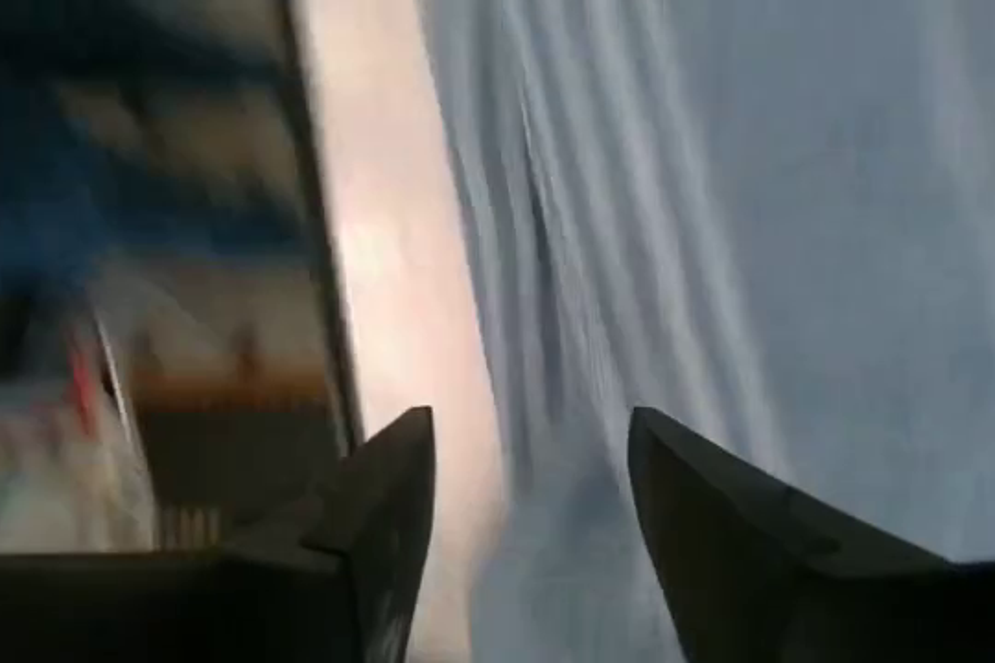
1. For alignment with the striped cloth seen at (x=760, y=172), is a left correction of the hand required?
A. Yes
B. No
B
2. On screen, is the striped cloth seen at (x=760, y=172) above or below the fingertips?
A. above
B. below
A
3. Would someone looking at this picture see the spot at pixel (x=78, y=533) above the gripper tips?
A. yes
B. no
B
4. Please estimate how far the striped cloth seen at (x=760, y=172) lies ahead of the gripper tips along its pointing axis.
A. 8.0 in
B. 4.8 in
B
